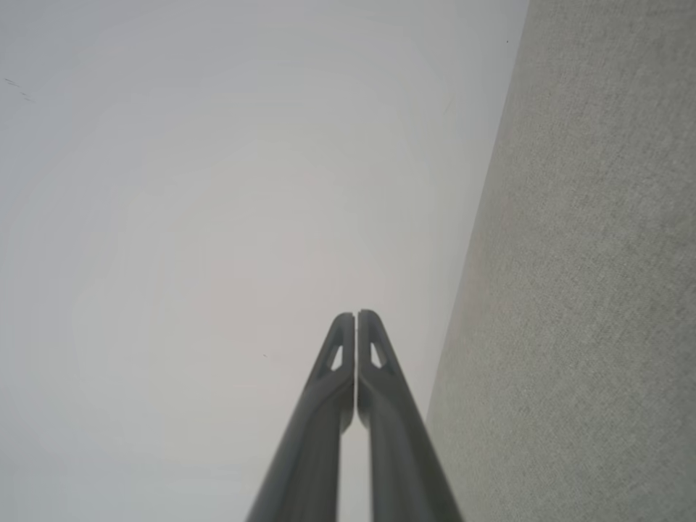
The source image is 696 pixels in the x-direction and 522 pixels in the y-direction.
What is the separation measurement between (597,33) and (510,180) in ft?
0.41

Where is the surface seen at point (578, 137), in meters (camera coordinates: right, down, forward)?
(0.140, -0.075, 0.212)

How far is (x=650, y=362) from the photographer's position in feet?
0.51

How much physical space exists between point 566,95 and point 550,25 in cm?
7.4

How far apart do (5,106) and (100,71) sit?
0.14 metres

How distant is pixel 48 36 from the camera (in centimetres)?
40.9

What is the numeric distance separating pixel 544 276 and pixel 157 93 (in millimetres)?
483

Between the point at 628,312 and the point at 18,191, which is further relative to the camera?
the point at 18,191

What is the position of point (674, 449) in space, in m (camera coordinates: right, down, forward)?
(0.138, 0.080, 0.143)

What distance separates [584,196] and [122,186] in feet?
1.77

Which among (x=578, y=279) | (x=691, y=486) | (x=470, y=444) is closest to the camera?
(x=691, y=486)

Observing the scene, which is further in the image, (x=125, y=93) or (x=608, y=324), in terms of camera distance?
(x=125, y=93)

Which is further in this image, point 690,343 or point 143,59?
point 143,59

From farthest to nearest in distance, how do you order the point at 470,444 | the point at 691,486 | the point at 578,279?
the point at 470,444 → the point at 578,279 → the point at 691,486

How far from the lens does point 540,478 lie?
0.24 m

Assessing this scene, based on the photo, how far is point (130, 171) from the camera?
1.587ft

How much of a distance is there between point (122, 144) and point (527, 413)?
54.6cm

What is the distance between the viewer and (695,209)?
13.6 cm

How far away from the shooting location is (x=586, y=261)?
0.20m

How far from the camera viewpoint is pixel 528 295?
26.2 centimetres

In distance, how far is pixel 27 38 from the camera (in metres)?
0.41

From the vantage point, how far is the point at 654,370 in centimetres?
15.3

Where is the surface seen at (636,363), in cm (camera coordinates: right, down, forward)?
(13.5, 4.8, 16.3)
